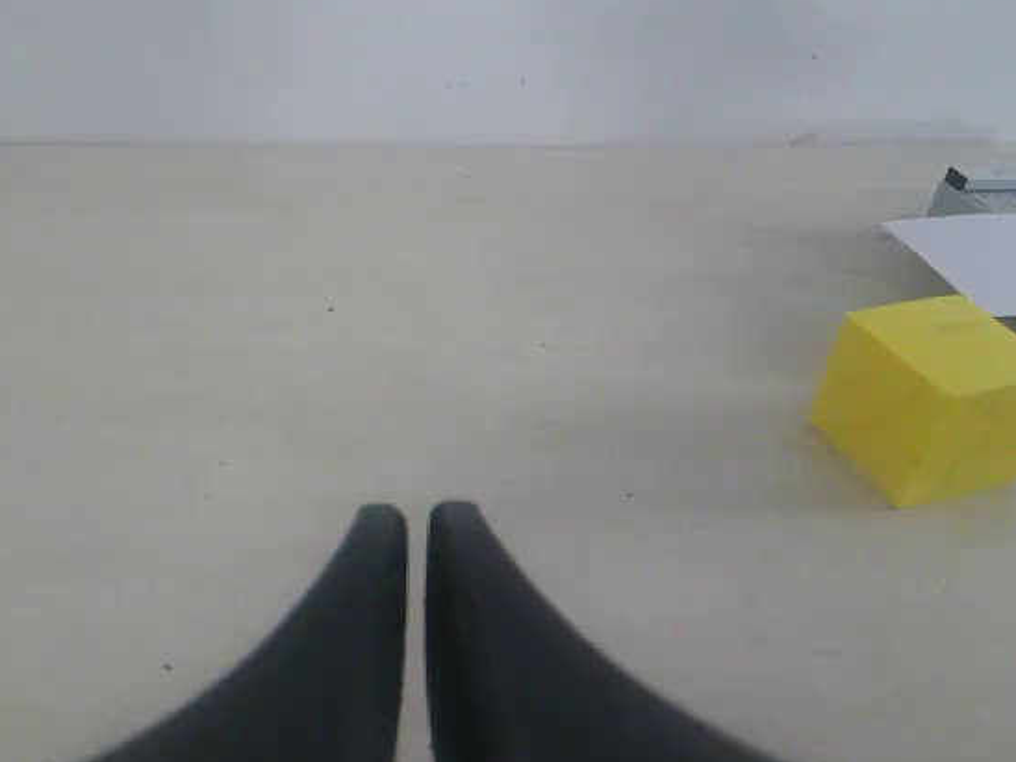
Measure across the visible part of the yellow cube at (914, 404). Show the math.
Physical size ≈ 8.6 cm
Edge pixels: (914, 301), (914, 505)
Size in pixels = 505 - 301 = 204 px
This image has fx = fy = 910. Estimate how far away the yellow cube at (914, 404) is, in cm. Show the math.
Distance from the camera = focal length × physical size / size in pixels = 910 × 8.6 / 204 = 38.4 cm
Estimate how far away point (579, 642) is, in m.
0.081
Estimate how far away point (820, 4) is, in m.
0.639
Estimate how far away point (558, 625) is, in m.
0.084
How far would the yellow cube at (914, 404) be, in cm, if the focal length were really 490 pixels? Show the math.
Distance from the camera = focal length × physical size / size in pixels = 490 × 8.6 / 204 = 20.7 cm
